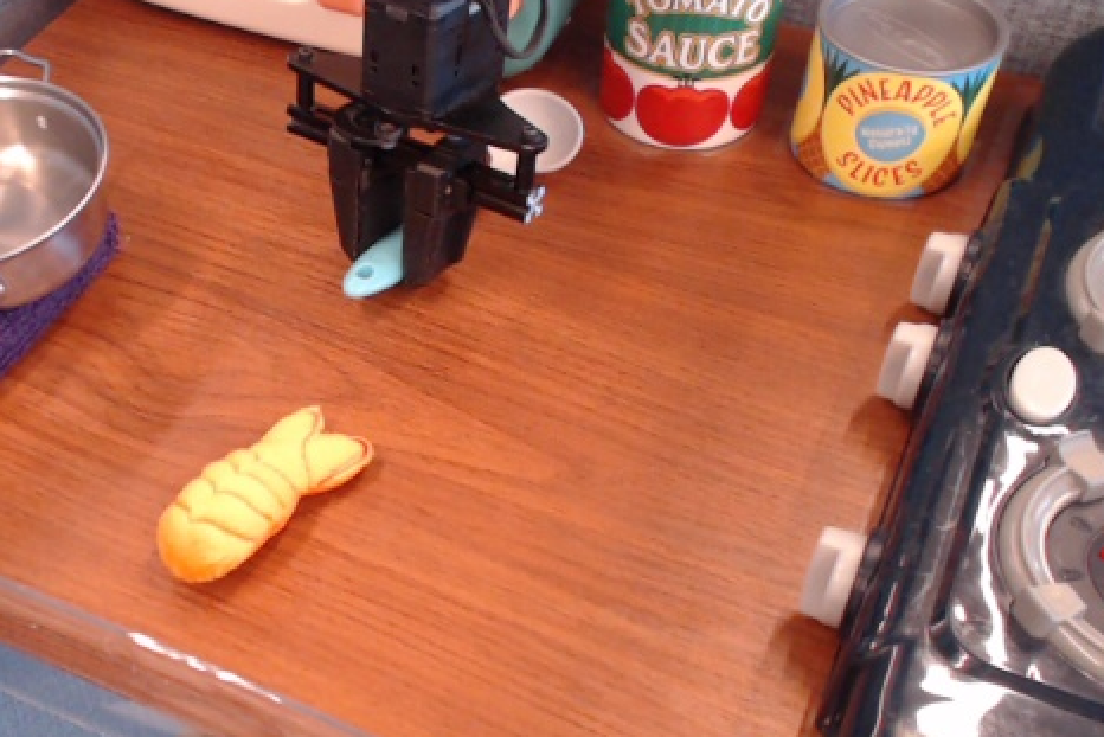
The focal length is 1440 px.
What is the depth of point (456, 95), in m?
0.47
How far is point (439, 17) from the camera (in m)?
0.45
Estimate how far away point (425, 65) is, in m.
0.46
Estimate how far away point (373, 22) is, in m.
0.46
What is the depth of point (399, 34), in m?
0.46
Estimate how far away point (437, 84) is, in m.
0.46
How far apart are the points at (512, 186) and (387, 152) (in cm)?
5.0
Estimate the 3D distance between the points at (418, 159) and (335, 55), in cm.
5.0
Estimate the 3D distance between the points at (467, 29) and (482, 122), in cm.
3.0
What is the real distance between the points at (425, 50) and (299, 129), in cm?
7.4
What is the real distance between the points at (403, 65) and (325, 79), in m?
0.04
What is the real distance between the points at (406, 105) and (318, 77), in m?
0.04
